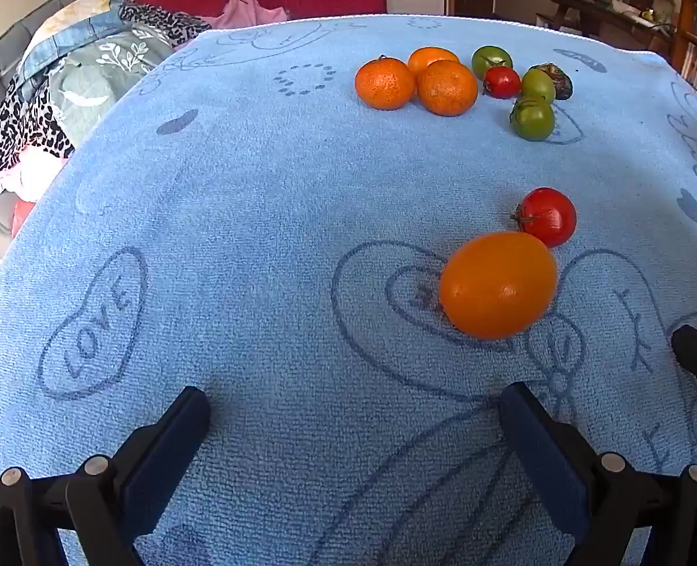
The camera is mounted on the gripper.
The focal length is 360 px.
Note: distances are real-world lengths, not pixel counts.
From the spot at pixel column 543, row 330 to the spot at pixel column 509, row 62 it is 23.4 centimetres.
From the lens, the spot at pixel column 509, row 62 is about 22.9 centimetres away.
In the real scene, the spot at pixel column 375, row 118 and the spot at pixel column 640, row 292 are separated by 17.9 centimetres, point to point.
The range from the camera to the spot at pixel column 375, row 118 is 20.5 centimetres.
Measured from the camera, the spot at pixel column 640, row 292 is 12.6 centimetres away.
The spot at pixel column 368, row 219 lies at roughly 15.5 centimetres from the camera.
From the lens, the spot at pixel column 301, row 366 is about 11.7 centimetres away.
